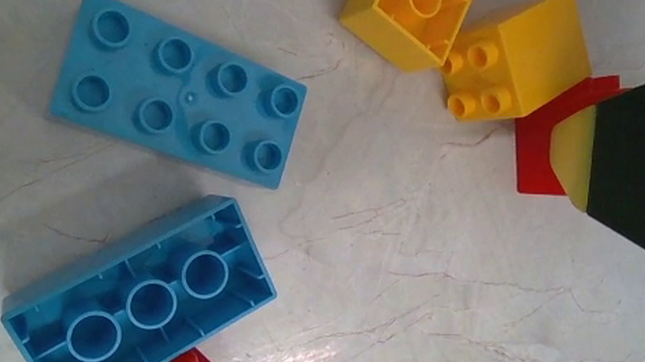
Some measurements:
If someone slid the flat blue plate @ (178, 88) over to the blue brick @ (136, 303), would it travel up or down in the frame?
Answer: Down
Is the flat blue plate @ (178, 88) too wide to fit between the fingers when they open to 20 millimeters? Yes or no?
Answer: Yes
